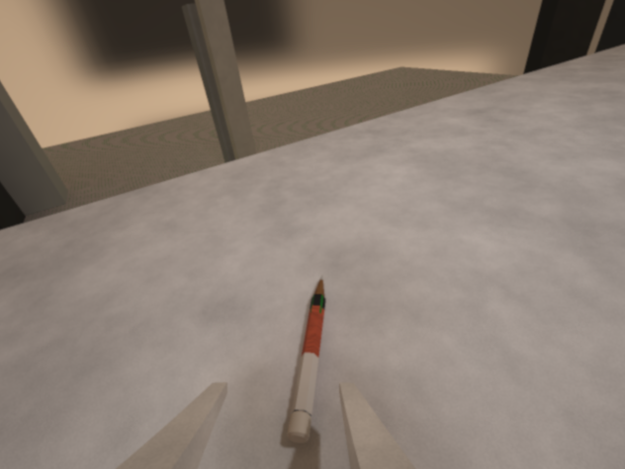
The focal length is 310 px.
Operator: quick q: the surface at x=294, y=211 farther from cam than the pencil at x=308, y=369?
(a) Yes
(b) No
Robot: a
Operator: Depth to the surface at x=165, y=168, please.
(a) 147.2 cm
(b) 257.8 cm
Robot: b
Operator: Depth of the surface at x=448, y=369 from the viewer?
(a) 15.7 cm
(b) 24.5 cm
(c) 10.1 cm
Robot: a
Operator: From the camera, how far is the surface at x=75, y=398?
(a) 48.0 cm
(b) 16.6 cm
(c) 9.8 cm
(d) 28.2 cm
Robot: b
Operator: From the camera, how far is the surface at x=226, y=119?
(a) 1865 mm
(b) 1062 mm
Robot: a
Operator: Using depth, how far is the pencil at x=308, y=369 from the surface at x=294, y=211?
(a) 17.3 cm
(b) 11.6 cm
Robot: a
